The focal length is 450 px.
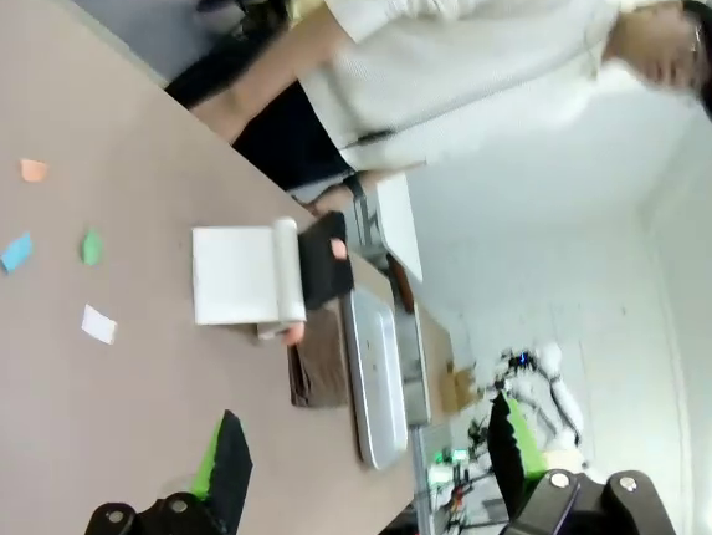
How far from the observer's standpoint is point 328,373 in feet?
2.300

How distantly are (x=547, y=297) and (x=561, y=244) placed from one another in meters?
0.529

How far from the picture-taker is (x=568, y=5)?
0.563 m

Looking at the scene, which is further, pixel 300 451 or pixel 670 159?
pixel 670 159

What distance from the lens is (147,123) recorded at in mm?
413

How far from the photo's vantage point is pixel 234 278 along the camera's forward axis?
1.496 ft

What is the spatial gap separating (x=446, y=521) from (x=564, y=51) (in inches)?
96.61

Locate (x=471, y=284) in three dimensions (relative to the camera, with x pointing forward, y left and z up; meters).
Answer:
(4.257, -1.123, -0.154)

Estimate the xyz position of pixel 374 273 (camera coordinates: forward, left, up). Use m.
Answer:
(1.163, -0.048, -0.014)

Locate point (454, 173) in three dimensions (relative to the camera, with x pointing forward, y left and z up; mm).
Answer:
(3389, -760, 736)

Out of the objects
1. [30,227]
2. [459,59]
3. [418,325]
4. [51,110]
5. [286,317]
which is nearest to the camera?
[30,227]

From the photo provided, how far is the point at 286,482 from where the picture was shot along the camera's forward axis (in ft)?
1.707

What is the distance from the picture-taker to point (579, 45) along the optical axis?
2.018ft

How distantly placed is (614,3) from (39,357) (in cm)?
87.6

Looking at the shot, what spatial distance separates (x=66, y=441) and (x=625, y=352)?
418.0 cm

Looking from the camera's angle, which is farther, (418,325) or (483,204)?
(483,204)

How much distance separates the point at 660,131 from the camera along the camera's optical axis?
2.536 metres

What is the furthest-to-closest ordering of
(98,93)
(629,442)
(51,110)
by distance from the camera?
1. (629,442)
2. (98,93)
3. (51,110)

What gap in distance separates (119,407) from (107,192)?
0.596 ft

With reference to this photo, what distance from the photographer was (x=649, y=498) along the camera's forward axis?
0.243 feet

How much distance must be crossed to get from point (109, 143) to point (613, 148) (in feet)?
11.019

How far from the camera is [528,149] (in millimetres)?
3035
